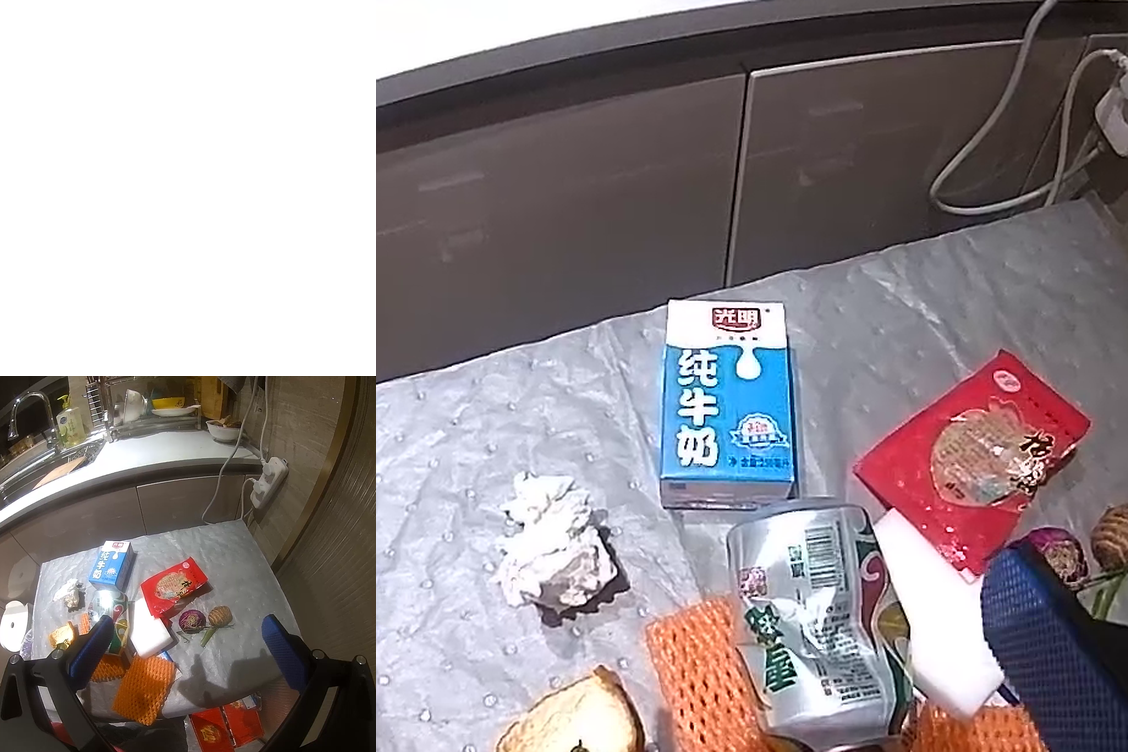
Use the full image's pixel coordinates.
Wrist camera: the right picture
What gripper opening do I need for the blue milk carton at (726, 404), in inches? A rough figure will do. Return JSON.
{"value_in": 3}
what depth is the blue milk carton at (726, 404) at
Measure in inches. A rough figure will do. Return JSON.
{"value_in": 15}
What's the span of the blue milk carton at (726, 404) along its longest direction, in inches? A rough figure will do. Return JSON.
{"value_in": 4}
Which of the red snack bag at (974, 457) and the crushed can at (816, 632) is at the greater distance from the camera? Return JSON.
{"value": "red snack bag"}
